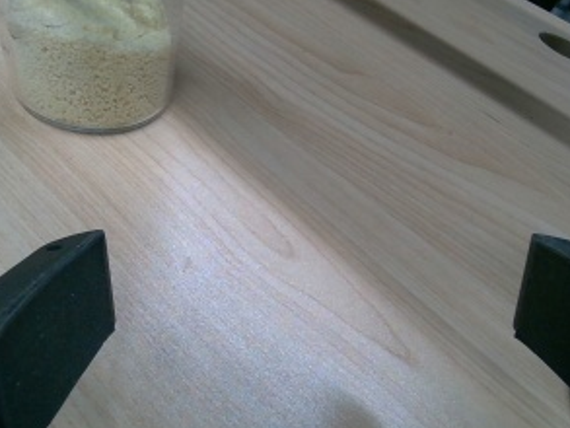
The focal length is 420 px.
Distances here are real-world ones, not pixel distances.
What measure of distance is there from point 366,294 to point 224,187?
62 mm

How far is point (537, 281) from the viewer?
0.08 meters

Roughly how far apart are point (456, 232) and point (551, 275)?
95 millimetres

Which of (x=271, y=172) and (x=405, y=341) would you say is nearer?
(x=405, y=341)

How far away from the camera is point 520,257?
175mm

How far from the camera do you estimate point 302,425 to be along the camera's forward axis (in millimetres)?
107

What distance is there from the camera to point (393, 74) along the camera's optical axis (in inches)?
9.77

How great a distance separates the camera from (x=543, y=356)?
3.30 inches

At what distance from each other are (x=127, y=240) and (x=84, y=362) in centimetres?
5.8

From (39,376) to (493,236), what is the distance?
0.17m

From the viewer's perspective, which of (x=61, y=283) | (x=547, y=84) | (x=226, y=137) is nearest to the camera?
(x=61, y=283)

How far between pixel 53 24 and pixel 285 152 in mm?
91

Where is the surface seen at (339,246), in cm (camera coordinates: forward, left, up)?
(15.0, -1.9, -1.1)

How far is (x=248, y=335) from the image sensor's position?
119mm

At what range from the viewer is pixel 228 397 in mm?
106

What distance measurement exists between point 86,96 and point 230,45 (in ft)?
0.33

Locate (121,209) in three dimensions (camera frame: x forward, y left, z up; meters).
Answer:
(0.134, 0.052, 0.002)

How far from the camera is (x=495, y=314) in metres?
0.15

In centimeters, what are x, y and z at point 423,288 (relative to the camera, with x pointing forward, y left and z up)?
(14.8, -4.8, -2.6)

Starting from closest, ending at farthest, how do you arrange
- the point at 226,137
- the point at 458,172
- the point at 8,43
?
the point at 8,43 → the point at 226,137 → the point at 458,172

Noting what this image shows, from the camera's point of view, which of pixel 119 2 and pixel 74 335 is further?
pixel 119 2

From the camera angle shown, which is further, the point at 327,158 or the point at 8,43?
the point at 327,158

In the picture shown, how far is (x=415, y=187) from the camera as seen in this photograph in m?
0.18
